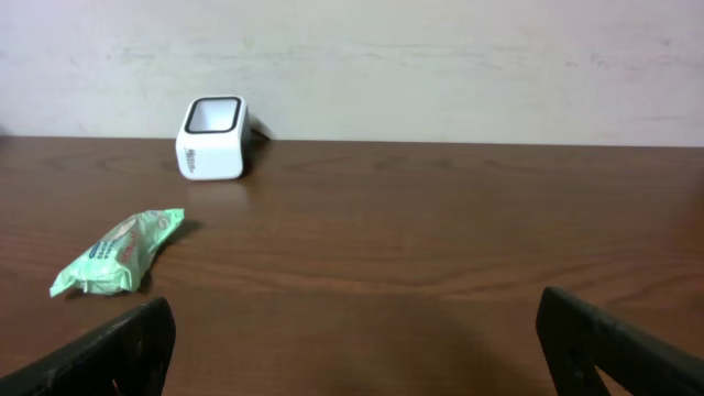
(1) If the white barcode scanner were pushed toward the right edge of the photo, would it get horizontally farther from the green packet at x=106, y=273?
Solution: yes
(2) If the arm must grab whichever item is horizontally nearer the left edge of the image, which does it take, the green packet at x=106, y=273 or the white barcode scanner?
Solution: the green packet
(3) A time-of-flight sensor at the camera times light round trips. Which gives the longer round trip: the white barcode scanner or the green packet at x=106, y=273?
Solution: the white barcode scanner
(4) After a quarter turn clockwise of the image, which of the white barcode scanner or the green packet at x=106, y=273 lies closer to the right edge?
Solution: the white barcode scanner
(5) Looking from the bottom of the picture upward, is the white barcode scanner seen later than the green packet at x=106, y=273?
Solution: yes
